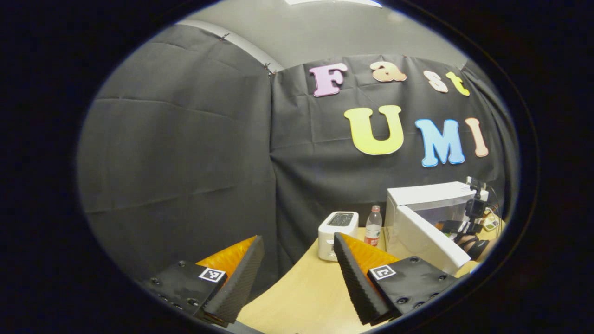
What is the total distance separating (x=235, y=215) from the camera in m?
0.632

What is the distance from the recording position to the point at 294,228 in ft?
3.120

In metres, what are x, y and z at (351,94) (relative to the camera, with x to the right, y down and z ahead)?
(0.356, -0.565, 0.809)

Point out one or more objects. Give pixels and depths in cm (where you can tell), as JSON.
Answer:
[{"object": "bottle", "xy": [372, 225], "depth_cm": 50.2}, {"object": "table", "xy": [301, 297]}, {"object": "toaster", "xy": [338, 228], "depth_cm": 47.4}, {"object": "microwave", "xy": [431, 195]}]

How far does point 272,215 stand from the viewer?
864 millimetres

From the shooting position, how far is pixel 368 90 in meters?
0.758

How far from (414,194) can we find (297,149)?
0.716m

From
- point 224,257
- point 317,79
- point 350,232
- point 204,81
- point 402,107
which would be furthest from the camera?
point 317,79

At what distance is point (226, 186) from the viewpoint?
617 mm

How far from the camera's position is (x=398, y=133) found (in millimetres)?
678

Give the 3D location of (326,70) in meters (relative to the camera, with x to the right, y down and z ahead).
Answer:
(0.223, -0.883, 0.892)

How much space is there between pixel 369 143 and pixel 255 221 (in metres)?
0.798

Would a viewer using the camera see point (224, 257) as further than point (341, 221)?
No

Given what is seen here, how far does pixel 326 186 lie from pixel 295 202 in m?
0.233

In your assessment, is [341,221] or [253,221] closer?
[341,221]

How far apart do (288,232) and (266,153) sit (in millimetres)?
630

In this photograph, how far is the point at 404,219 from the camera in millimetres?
323

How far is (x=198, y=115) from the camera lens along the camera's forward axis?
0.509 m
